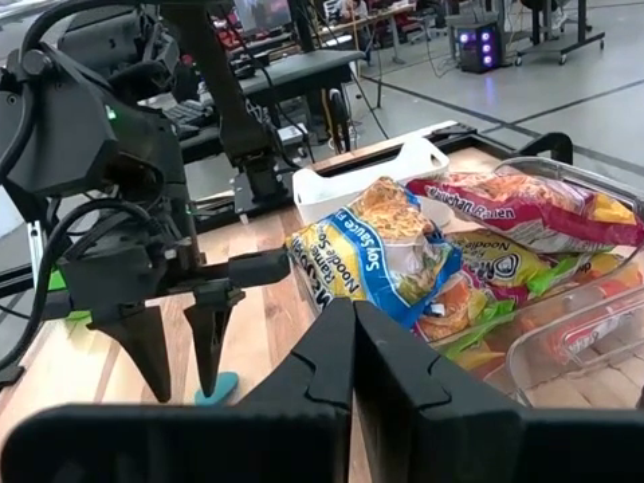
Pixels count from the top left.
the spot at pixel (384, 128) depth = 393.3 centimetres
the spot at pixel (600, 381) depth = 31.7 centimetres
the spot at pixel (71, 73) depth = 22.8 centimetres
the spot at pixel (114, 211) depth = 27.7 centimetres
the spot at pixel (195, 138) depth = 117.7 centimetres
